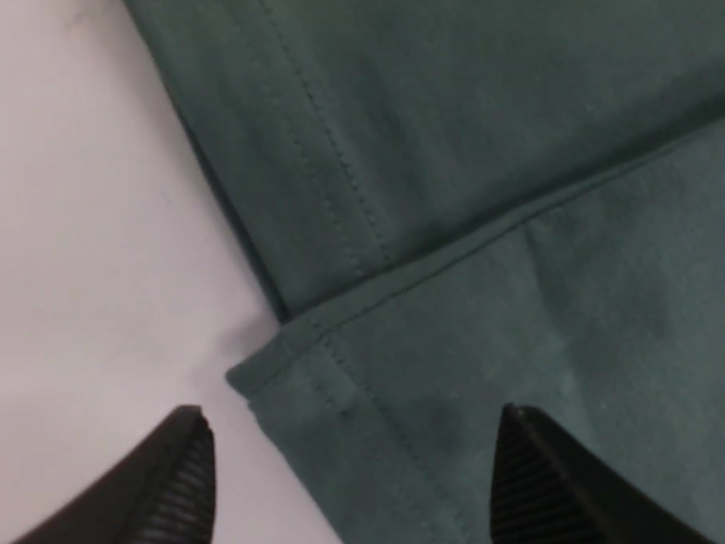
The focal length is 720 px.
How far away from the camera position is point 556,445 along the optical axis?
0.099 metres

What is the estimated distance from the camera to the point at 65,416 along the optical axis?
148 millimetres

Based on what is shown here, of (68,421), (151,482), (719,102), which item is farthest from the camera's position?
(68,421)

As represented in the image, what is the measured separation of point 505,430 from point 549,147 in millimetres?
51

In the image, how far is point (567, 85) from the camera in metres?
0.127

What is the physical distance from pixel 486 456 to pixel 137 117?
93mm

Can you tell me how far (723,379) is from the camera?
134 mm

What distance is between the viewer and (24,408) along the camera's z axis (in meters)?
0.149

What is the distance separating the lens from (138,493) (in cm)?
8.6

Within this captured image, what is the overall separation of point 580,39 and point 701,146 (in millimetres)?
28

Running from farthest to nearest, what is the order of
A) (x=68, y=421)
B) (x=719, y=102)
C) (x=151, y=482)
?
(x=68, y=421)
(x=719, y=102)
(x=151, y=482)

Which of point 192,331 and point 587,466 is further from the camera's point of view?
point 192,331

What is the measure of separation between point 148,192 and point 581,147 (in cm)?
8.1

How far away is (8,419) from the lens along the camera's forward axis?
5.89 inches

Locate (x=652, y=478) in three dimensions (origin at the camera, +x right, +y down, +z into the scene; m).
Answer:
(0.055, 0.039, 0.138)

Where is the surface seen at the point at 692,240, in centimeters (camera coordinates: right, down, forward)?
(5.9, -0.6, 13.1)

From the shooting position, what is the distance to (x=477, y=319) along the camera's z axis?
135mm

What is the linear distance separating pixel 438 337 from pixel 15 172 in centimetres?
8.9

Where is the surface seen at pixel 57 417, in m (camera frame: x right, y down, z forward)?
(-0.063, 0.030, 0.148)

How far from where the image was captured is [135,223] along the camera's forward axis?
0.140 metres

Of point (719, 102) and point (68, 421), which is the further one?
point (68, 421)

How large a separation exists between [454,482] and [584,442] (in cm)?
2.6

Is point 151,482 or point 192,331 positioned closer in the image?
point 151,482
